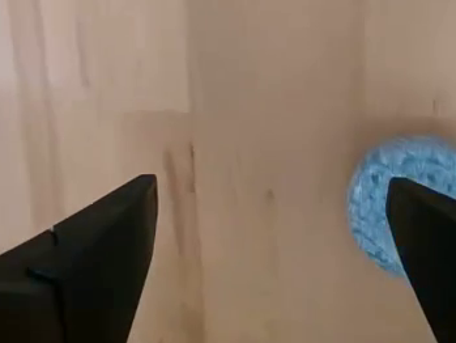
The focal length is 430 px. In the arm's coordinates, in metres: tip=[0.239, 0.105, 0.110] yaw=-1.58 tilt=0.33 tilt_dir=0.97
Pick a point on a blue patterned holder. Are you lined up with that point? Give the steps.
Blue patterned holder: pixel (423, 159)
Spot straight below the gripper: (320, 121)
Offset right in the picture ≈ 0.046 m
Offset up in the picture ≈ -0.008 m
Picture right, in the arm's axes = (cos(yaw), sin(yaw)) = (cos(-1.58), sin(-1.58)) = (-0.009, -1.000)
Picture up, in the arm's axes = (-sin(yaw), cos(yaw)) = (1.000, -0.009)
Move = offset right × picture right + offset up × picture up = 0.046 × (-0.009, -1.000) + (-0.008) × (1.000, -0.009) = (-0.008, -0.046) m
Goal = tip + move = (0.239, 0.105) + (-0.008, -0.046) = (0.231, 0.059) m
Distance to move = √((-0.008)² + (-0.046)²) = 0.047 m
Lined up (within 0.02 m)? 0.047 ≥ 0.02, so no
